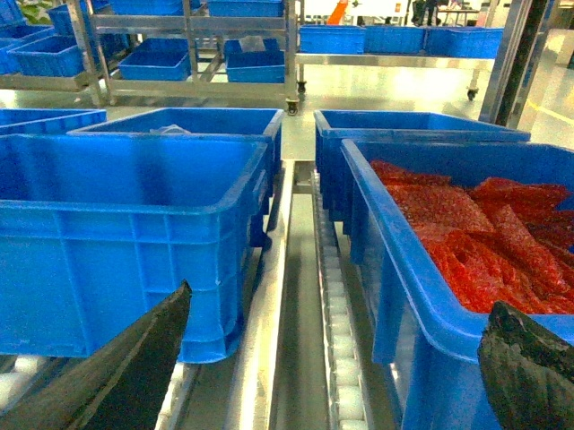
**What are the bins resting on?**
A metal roller conveyor

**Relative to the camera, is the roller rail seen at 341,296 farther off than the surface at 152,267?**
yes

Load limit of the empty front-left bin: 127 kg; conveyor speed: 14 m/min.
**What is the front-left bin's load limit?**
The front-left bin's load limit is 127 kg.

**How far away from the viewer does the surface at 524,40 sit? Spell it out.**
thirty-one inches

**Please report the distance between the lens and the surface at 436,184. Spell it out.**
twenty-three inches

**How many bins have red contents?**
One

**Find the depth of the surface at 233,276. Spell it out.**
thirteen inches

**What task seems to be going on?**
Red mesh-like items seem to be getting picked or sorted between bins.

